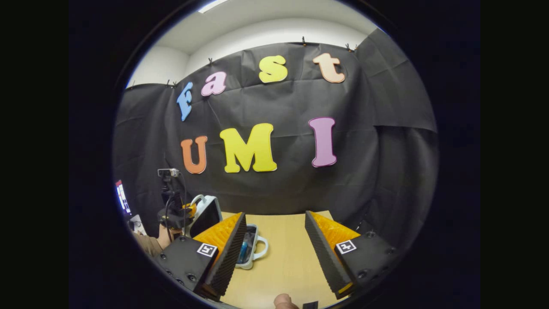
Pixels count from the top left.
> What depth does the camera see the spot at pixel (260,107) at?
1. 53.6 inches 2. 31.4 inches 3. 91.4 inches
2.
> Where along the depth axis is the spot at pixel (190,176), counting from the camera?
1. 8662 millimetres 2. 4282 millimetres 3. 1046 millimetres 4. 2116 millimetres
3.
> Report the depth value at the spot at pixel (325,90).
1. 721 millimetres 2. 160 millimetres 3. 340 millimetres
1.
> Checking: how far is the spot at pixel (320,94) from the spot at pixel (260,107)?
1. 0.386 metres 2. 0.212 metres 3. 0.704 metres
1.
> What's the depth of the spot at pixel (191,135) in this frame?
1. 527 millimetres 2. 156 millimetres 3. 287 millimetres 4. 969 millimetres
4.
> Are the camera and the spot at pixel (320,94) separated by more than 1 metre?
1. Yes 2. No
2.
